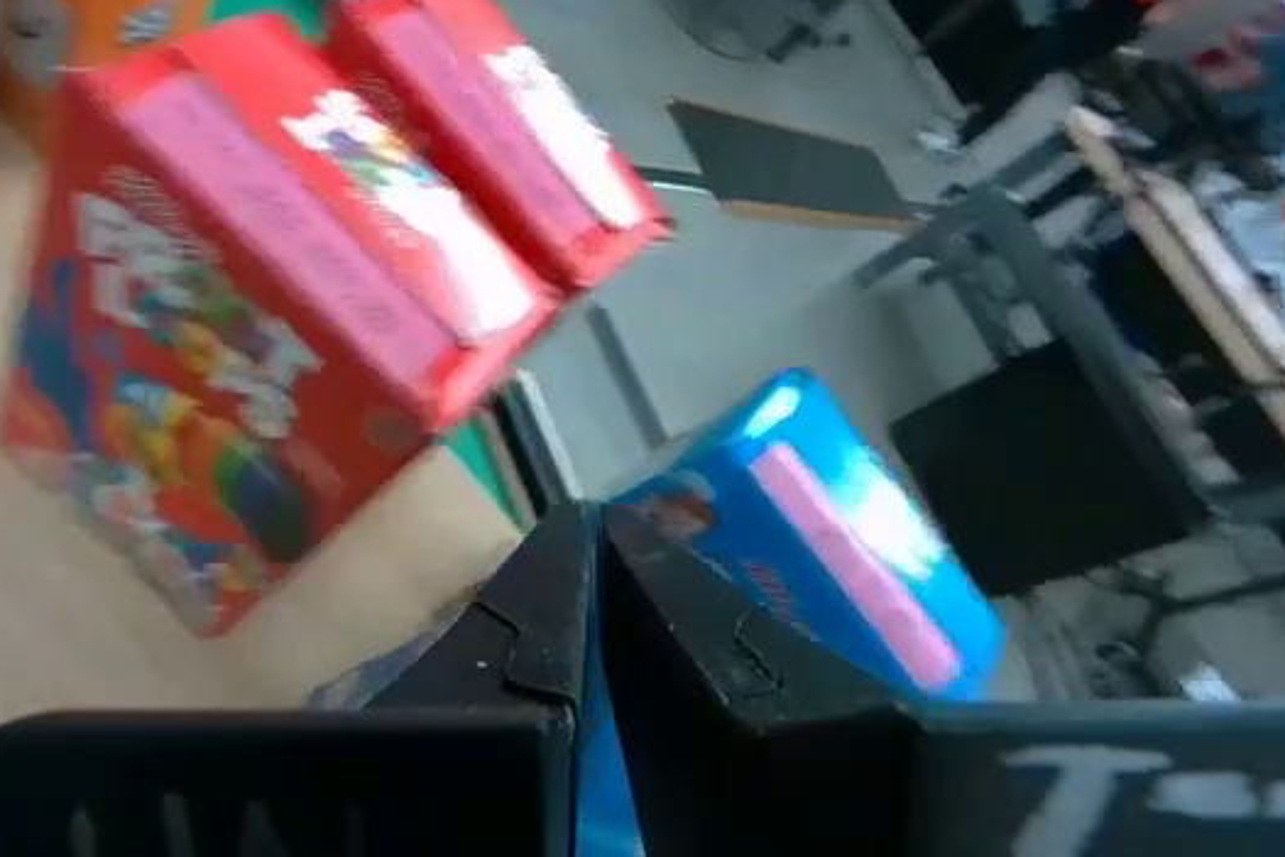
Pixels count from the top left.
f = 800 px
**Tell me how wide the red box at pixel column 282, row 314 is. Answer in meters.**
It's about 0.069 m across.

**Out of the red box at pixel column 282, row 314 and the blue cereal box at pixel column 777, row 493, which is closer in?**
The red box is in front.

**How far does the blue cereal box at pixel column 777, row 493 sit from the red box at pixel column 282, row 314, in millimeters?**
Estimated: 93 mm.

